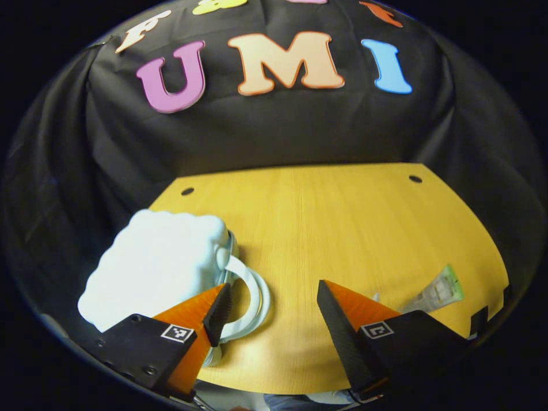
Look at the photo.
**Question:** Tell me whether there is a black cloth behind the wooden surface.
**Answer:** Yes, a black cloth hangs behind the wooden surface.

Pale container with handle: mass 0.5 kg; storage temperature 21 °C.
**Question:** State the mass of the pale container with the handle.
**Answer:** The pale container with the handle has a mass of 0.5 kg.

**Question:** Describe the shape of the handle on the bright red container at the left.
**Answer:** The container at the left is not red but pale bluish-white, and its handle is curved like a loop.

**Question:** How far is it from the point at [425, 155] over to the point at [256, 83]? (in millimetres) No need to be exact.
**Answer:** 759

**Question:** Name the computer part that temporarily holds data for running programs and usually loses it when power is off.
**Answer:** RAM

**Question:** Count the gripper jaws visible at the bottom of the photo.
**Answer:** Two jaws

